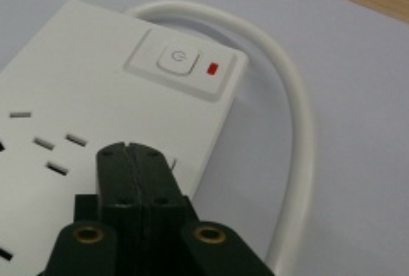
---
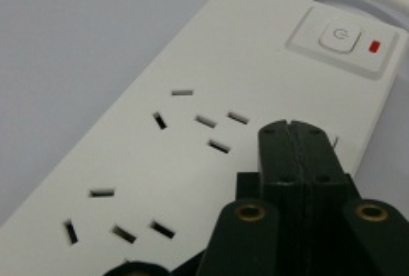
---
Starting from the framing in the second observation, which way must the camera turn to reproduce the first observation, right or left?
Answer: Right
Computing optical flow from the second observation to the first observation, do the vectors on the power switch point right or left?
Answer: Left
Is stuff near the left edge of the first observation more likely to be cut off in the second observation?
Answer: No
